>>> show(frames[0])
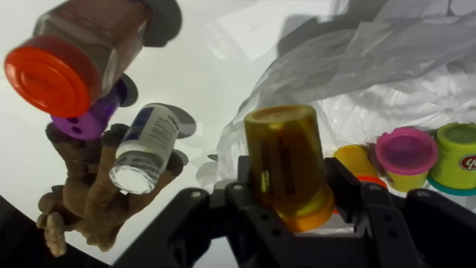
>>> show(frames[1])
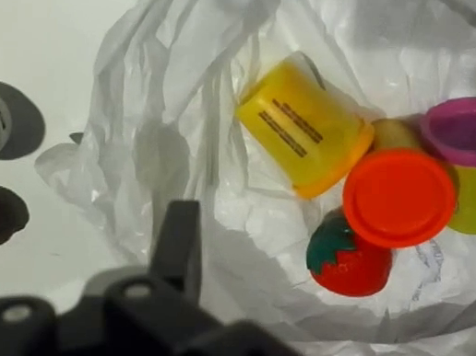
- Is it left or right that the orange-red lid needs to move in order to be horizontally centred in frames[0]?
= right
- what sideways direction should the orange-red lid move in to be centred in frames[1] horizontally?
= left
